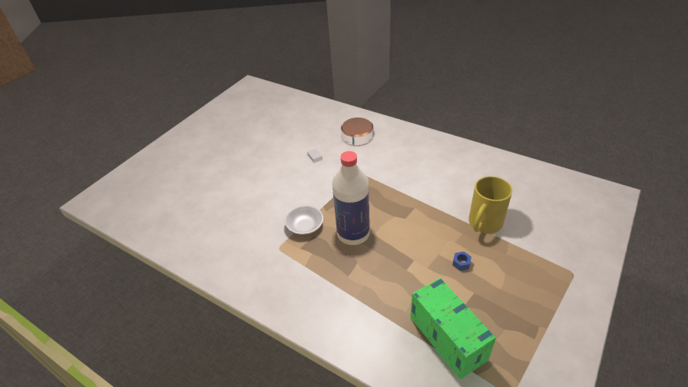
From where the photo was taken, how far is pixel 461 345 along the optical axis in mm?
700

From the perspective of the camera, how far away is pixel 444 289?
30.52 inches

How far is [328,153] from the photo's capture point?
1176 mm

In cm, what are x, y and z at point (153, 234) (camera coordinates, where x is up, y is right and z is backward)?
(-9.0, -41.8, -100.8)

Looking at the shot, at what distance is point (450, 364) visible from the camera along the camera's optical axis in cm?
75.0

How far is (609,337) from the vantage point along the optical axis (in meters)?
1.52

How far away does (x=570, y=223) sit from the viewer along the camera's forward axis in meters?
0.96

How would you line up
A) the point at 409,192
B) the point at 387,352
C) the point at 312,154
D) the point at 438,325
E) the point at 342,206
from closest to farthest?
1. the point at 438,325
2. the point at 387,352
3. the point at 342,206
4. the point at 409,192
5. the point at 312,154

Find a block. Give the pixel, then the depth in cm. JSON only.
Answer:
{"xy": [315, 155], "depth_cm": 115.5}

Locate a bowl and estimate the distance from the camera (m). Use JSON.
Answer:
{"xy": [304, 219], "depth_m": 1.008}

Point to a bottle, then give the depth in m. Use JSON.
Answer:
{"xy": [351, 201], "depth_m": 0.866}

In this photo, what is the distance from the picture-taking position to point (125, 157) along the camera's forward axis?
2.37 meters

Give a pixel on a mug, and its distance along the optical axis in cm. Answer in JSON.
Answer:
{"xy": [488, 207], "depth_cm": 90.7}

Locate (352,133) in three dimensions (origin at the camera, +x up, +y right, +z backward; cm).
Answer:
(15.2, 2.3, -117.3)

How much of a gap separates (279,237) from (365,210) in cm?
20.4

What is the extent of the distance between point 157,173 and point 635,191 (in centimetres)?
112.7

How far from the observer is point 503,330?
0.80 m

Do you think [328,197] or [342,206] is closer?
[342,206]

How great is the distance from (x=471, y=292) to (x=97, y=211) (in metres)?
0.85

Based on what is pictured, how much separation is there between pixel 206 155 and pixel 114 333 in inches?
33.98
